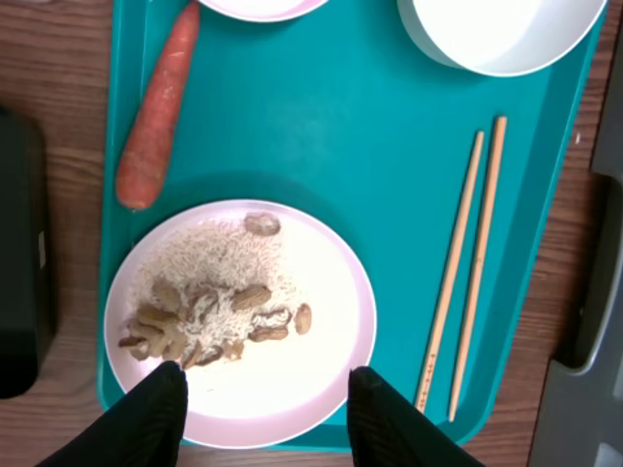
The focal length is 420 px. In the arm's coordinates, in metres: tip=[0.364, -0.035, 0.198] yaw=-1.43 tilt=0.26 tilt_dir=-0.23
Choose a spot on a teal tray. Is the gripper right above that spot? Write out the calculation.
Teal tray: pixel (329, 123)
Where the gripper would land: (239, 224)
Error right in the picture ≈ 0.060 m
Error up in the picture ≈ 0.066 m
Picture right, in the arm's axes = (cos(yaw), sin(yaw)) = (cos(-1.43), sin(-1.43)) = (0.140, -0.990)
Picture up, in the arm's axes = (-sin(yaw), cos(yaw)) = (0.990, 0.140)
Move = error right × picture right + error up × picture up = 0.060 × (0.140, -0.990) + 0.066 × (0.990, 0.140) = (0.074, -0.050) m
Target = tip + move = (0.364, -0.035) + (0.074, -0.050) = (0.438, -0.085) m
Distance to move = √(0.074² + (-0.050)²) = 0.089 m
Lined up (within 0.02 m)? 0.089 ≥ 0.02, so no
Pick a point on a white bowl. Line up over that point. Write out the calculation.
White bowl: pixel (499, 38)
Where the gripper would land: (239, 224)
Error right in the picture ≈ 0.165 m
Error up in the picture ≈ 0.121 m
Picture right, in the arm's axes = (cos(yaw), sin(yaw)) = (cos(-1.43), sin(-1.43)) = (0.140, -0.990)
Picture up, in the arm's axes = (-sin(yaw), cos(yaw)) = (0.990, 0.140)
Move = error right × picture right + error up × picture up = 0.165 × (0.140, -0.990) + 0.121 × (0.990, 0.140) = (0.143, -0.146) m
Target = tip + move = (0.364, -0.035) + (0.143, -0.146) = (0.507, -0.181) m
Distance to move = √(0.143² + (-0.146)²) = 0.204 m
Already lined up (within 0.02 m)? 0.204 ≥ 0.02, so no
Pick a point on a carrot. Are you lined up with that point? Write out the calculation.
Carrot: pixel (144, 162)
Where the gripper would land: (239, 224)
Error right in the picture ≈ -0.057 m
Error up in the picture ≈ 0.041 m
Picture right, in the arm's axes = (cos(yaw), sin(yaw)) = (cos(-1.43), sin(-1.43)) = (0.140, -0.990)
Picture up, in the arm's axes = (-sin(yaw), cos(yaw)) = (0.990, 0.140)
Move = error right × picture right + error up × picture up = -0.057 × (0.140, -0.990) + 0.041 × (0.990, 0.140) = (0.033, 0.062) m
Target = tip + move = (0.364, -0.035) + (0.033, 0.062) = (0.397, 0.027) m
Distance to move = √(0.033² + 0.062²) = 0.070 m
Lined up (within 0.02 m)? 0.070 ≥ 0.02, so no
